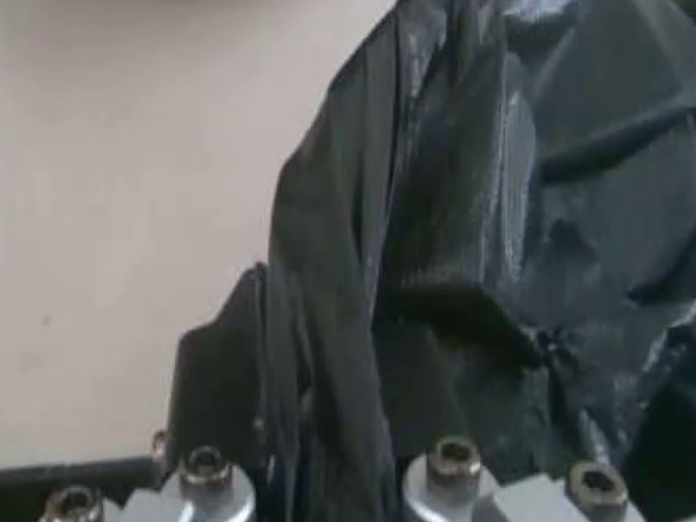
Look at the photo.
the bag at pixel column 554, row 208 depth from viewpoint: 14.4 centimeters
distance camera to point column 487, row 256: 13.0 centimeters
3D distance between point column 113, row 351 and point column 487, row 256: 48.9 centimeters
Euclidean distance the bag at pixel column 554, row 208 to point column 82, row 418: 52.0 centimeters
